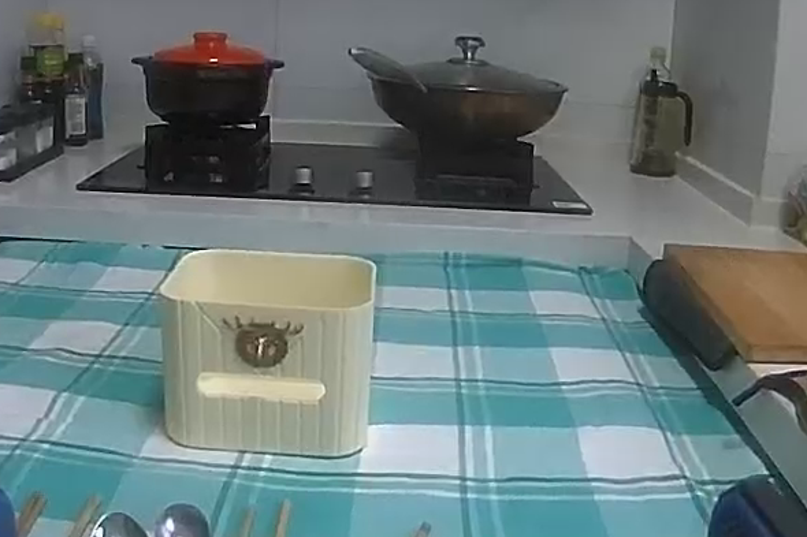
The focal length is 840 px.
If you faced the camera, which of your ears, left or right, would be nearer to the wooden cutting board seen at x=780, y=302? Left.
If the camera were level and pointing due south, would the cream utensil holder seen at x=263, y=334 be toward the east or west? East.
